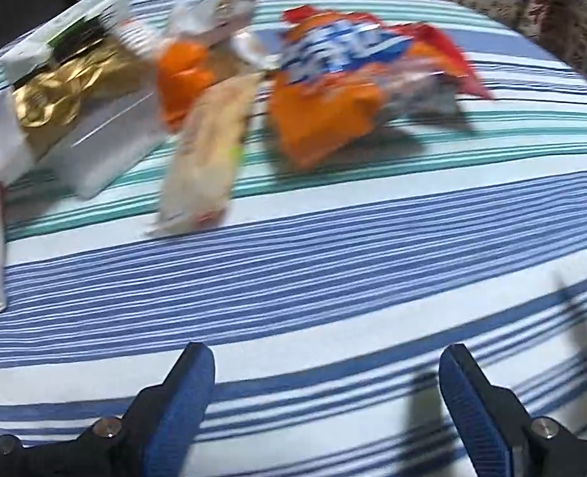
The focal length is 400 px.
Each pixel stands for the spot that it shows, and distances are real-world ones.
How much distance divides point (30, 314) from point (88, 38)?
0.124m

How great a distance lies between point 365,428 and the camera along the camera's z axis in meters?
0.111

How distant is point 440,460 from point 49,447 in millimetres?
111

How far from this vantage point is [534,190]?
0.176 meters

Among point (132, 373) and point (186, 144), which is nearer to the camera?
point (132, 373)

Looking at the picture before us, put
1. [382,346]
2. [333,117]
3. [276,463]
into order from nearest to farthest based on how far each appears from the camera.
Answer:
[276,463] → [382,346] → [333,117]

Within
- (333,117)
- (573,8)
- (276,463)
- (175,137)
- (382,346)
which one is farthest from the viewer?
(573,8)

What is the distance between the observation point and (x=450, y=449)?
105mm

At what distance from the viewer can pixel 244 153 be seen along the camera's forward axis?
18.6cm

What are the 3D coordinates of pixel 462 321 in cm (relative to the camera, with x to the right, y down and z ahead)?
(6.2, 3.1, 13.3)

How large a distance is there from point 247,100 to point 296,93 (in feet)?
0.094

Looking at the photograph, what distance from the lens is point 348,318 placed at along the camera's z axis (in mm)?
135

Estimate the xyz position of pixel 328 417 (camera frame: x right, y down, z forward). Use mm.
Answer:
(10, 56, 114)

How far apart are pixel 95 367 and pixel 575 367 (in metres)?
0.181

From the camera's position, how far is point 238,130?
0.174 meters

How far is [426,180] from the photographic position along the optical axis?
177mm

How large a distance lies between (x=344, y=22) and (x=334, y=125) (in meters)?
0.071

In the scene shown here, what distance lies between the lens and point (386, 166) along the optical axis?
182 millimetres

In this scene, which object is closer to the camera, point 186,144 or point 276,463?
point 276,463

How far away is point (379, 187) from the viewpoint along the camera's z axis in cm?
17.3

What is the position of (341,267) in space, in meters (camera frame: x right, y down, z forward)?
(0.018, 0.011, 0.147)

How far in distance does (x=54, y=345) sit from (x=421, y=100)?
0.178 m

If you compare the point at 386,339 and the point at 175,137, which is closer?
the point at 386,339
